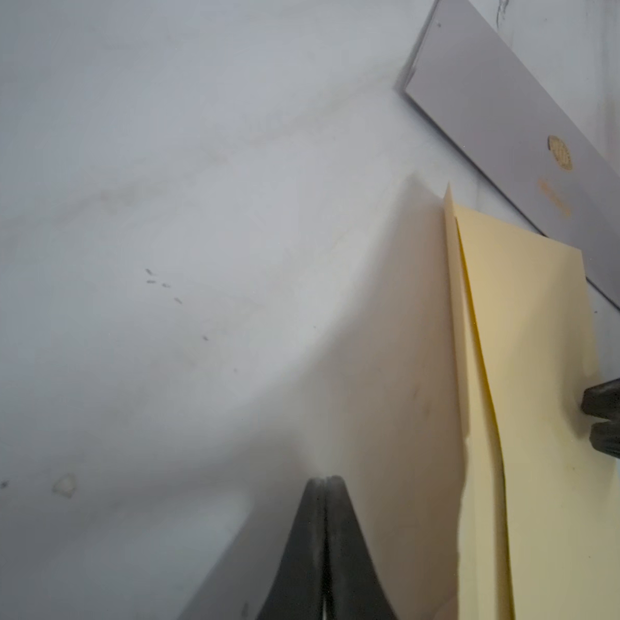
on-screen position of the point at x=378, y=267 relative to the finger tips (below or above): above
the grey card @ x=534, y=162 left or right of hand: right
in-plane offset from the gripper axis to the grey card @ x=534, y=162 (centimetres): 12 right and 6 up
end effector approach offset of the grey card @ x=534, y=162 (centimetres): 16
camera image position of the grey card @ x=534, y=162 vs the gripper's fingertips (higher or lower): higher
